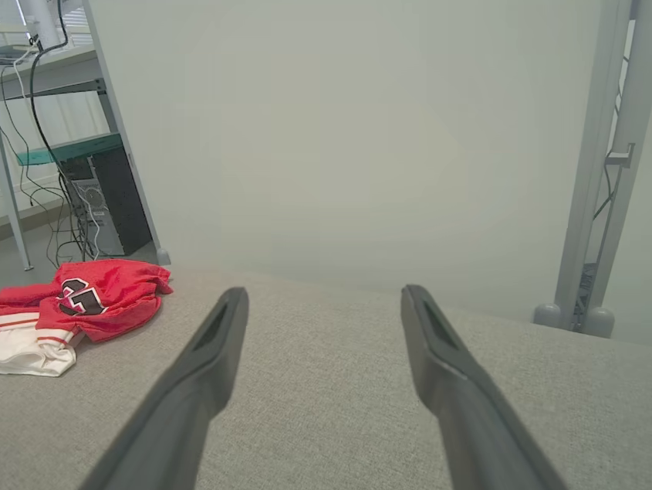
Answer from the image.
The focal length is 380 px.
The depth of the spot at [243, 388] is 325 millimeters.
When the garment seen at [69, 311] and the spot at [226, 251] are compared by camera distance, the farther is the spot at [226, 251].
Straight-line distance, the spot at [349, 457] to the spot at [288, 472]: 43 millimeters.
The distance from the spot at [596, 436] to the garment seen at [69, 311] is 520 millimeters.
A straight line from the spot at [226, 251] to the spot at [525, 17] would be 760 millimeters long.
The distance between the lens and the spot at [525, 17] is 522 millimeters.
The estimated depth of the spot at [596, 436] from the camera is 252 millimeters.
